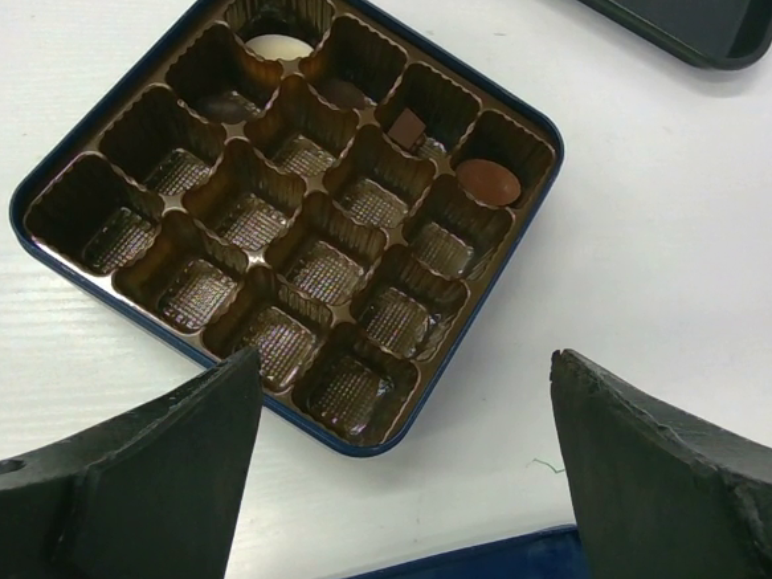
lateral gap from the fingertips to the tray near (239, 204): Left by 8.5 centimetres
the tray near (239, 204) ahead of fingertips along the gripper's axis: 13.7 centimetres
